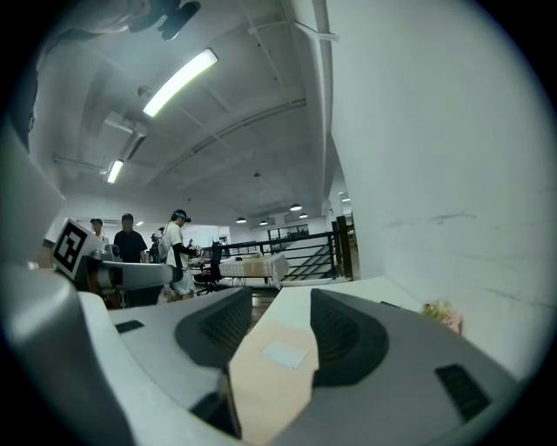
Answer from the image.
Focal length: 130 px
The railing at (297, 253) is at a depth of 10 feet.
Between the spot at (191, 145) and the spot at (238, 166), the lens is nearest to the spot at (191, 145).
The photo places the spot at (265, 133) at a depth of 9 feet.
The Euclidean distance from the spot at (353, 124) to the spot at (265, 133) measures 9 feet.
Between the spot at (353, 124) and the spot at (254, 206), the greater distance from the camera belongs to the spot at (254, 206).
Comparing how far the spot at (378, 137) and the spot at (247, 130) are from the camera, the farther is the spot at (247, 130).
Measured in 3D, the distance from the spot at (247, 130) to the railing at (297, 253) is 10 feet.
